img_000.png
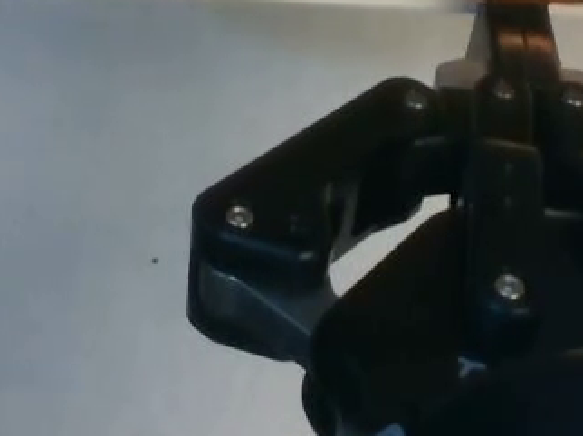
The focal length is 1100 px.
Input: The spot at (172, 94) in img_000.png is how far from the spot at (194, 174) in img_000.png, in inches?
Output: Taking depth into account, the spot at (194, 174) in img_000.png and the spot at (172, 94) in img_000.png are 1.2 inches apart.
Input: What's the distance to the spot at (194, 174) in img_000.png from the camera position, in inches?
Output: The distance between the lens and the spot at (194, 174) in img_000.png is 16.5 inches.
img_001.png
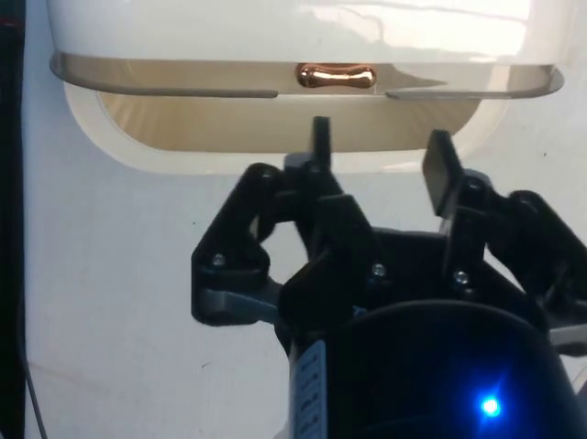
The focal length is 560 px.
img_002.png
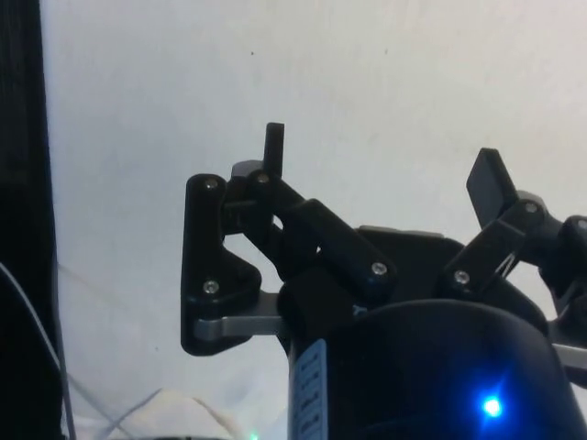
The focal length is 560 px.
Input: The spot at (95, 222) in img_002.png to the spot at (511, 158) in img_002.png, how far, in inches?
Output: distance from the spot at (95, 222) in img_002.png to the spot at (511, 158) in img_002.png is roughly 17.0 inches
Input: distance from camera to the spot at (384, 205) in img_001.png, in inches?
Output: The camera is separated from the spot at (384, 205) in img_001.png by 25.9 inches.
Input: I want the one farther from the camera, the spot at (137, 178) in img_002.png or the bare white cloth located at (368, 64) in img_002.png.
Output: Of the two, the spot at (137, 178) in img_002.png and the bare white cloth located at (368, 64) in img_002.png, the farther is the spot at (137, 178) in img_002.png.
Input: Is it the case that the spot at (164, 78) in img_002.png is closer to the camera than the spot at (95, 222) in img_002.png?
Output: Yep
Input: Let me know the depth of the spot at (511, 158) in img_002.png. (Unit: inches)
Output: The distance from the camera to the spot at (511, 158) in img_002.png comes out to 21.3 inches.
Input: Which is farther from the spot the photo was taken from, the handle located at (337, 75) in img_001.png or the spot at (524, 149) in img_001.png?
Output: Of the handle located at (337, 75) in img_001.png and the spot at (524, 149) in img_001.png, the more distant from the viewpoint is the spot at (524, 149) in img_001.png.
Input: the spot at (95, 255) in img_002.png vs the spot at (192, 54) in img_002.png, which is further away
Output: When the spot at (95, 255) in img_002.png and the spot at (192, 54) in img_002.png are compared by camera distance, the farther is the spot at (95, 255) in img_002.png.
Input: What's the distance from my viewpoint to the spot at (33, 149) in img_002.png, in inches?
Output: The spot at (33, 149) in img_002.png is at a depth of 21.7 inches.
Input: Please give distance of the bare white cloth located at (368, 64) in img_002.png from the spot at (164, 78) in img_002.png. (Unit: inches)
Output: The Euclidean distance from the bare white cloth located at (368, 64) in img_002.png to the spot at (164, 78) in img_002.png measures 7.2 inches.
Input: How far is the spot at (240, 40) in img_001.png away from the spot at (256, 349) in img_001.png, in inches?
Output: Measured in 3D, the distance from the spot at (240, 40) in img_001.png to the spot at (256, 349) in img_001.png is 20.5 inches.
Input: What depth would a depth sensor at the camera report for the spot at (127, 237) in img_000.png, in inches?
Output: From the lens, the spot at (127, 237) in img_000.png is about 16.9 inches away.
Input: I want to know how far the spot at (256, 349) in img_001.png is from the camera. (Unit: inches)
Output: Relative to the camera, the spot at (256, 349) in img_001.png sits at a depth of 29.3 inches.
